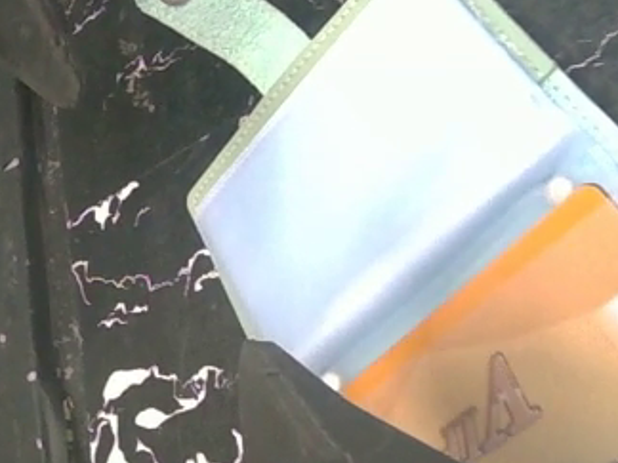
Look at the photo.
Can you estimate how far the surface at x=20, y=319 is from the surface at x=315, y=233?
About 0.169 m
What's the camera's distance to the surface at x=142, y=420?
About 0.268 m
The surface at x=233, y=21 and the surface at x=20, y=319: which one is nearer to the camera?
The surface at x=233, y=21
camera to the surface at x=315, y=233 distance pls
About 0.220 m
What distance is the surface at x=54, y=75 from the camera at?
About 0.219 m
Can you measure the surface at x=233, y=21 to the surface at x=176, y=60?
About 0.036 m
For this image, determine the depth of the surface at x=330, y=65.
About 0.226 m
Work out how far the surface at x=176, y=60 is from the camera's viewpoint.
About 0.280 m
